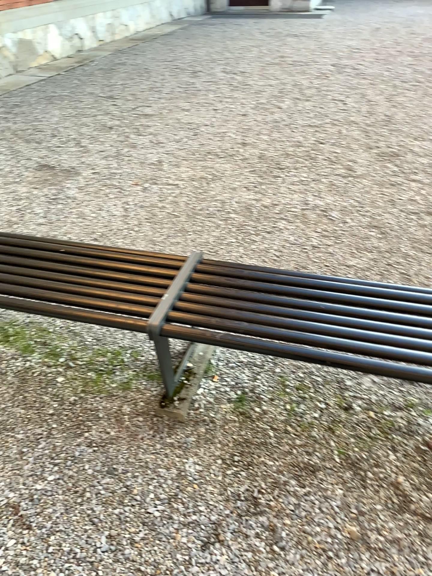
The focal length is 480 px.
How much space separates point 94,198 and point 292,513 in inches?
114

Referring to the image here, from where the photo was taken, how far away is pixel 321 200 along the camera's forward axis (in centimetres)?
362

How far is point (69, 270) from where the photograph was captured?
1998mm

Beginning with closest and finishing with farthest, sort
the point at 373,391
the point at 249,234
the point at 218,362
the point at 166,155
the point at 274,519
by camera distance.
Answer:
1. the point at 274,519
2. the point at 373,391
3. the point at 218,362
4. the point at 249,234
5. the point at 166,155

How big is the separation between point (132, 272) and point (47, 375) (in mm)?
653

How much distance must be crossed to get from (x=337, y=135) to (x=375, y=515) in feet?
13.8

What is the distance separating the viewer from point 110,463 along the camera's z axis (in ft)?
5.77

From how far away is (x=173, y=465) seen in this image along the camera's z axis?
1750 millimetres

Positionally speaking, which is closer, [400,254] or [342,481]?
[342,481]

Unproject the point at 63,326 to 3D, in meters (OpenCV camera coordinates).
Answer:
(-0.78, 0.23, 2.44)

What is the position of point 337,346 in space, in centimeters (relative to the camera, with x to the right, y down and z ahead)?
(40, 21, 157)

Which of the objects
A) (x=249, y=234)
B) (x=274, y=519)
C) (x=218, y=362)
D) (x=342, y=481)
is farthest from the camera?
(x=249, y=234)

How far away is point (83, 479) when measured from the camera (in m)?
1.71

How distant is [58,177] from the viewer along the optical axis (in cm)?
414

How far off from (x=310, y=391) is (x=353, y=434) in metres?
0.26

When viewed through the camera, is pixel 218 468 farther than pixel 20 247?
No

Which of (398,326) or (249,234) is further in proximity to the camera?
(249,234)

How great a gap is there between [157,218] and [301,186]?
1221mm

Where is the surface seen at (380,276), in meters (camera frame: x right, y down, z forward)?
(0.95, -0.03, 2.73)

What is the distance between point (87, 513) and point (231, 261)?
1694 mm

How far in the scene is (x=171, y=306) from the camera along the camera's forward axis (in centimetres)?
175

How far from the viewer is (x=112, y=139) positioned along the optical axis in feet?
16.4

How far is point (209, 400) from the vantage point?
200 centimetres
